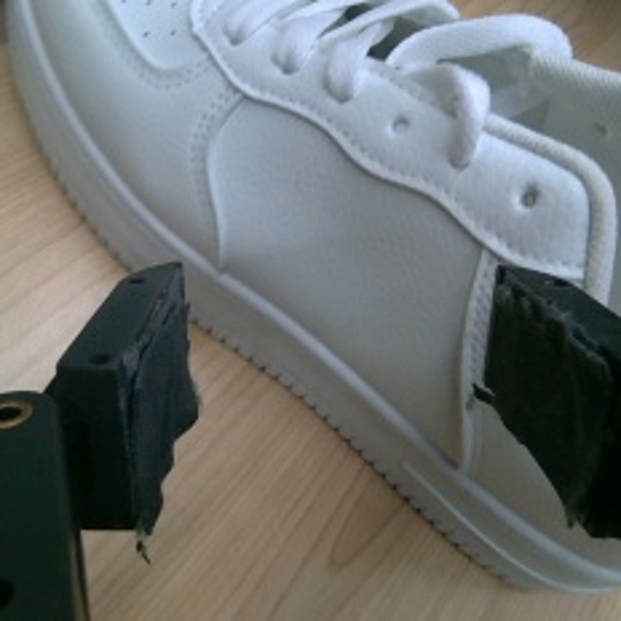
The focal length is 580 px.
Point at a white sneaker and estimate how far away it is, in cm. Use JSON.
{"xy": [338, 145], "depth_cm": 13.3}
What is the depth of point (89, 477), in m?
0.07
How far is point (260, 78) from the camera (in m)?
0.14
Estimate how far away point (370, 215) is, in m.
0.13
